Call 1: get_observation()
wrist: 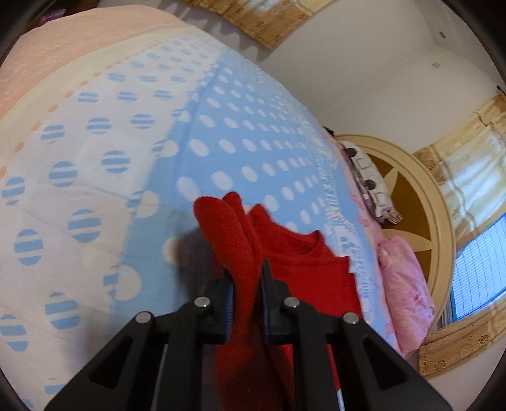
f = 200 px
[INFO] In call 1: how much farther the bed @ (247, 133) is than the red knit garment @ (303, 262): 9.2 cm
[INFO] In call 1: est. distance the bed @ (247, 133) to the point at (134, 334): 35.4 cm
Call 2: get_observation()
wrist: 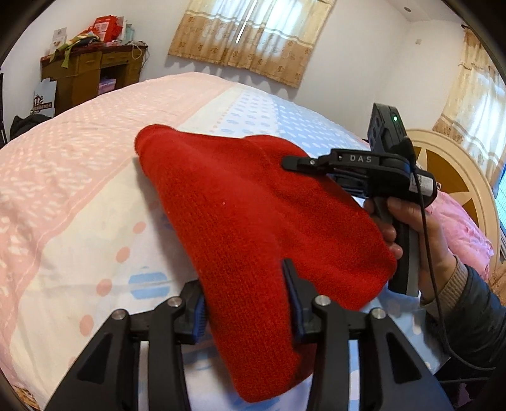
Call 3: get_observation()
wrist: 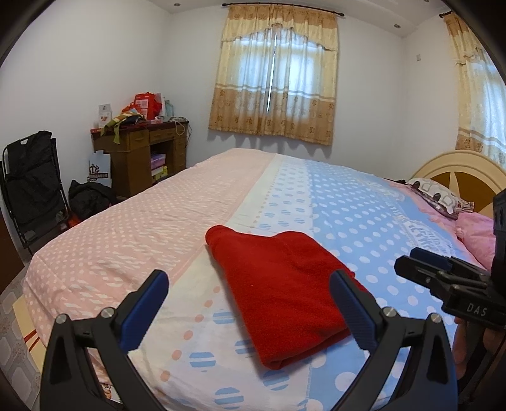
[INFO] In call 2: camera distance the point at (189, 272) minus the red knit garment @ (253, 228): 3.4 cm
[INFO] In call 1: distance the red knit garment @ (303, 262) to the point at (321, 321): 19.4 cm
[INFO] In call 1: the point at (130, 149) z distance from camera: 16.2 cm
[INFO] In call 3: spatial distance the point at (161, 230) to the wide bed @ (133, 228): 7.2 cm
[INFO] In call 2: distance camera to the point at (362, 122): 198.8 cm
